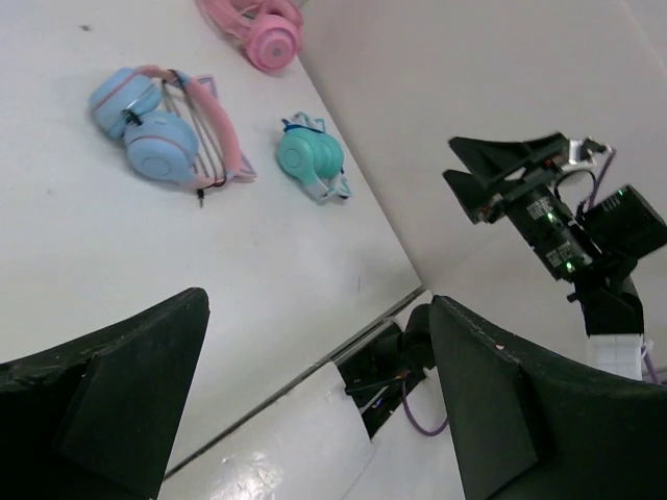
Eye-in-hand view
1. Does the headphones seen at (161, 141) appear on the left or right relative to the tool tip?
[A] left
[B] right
A
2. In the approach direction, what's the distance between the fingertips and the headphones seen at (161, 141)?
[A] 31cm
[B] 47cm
A
